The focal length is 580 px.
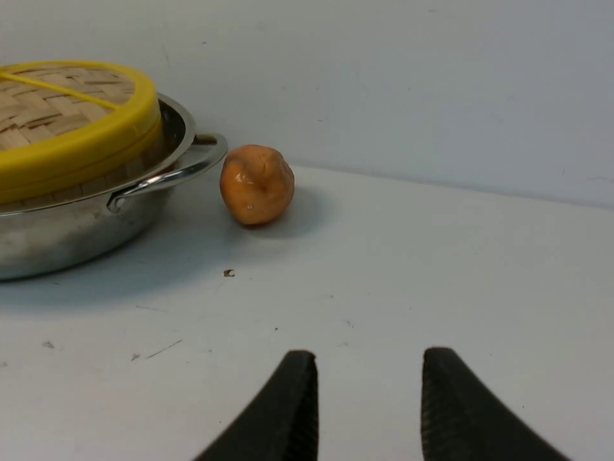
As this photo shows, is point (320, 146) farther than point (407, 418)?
Yes

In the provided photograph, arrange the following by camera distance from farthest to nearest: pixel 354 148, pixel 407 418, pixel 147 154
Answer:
pixel 354 148, pixel 147 154, pixel 407 418

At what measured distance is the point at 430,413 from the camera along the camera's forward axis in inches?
4.08

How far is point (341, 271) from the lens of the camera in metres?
0.430

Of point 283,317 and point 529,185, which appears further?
point 529,185

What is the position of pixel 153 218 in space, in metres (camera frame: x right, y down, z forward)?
(-0.118, -0.010, 0.462)

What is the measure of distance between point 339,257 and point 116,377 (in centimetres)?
18.4

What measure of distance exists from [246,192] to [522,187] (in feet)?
0.890

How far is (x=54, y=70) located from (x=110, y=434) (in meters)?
0.321

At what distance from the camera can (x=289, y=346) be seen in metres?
0.360

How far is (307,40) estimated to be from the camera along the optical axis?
540 mm

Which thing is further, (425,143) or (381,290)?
(425,143)

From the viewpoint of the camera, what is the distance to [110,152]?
40.4cm

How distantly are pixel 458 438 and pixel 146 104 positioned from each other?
398 mm

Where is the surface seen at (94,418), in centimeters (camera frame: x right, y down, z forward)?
(-10.9, 9.7, 31.0)

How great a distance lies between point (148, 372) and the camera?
0.339m

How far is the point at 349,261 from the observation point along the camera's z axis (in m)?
0.443

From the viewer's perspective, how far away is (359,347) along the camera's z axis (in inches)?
14.13

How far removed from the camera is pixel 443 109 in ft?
1.751

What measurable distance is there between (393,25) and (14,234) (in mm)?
342

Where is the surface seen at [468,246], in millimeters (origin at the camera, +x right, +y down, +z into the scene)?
(132, 13, 466)

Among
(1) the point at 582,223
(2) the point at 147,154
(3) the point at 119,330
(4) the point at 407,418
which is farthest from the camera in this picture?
(1) the point at 582,223

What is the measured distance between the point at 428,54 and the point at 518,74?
81mm
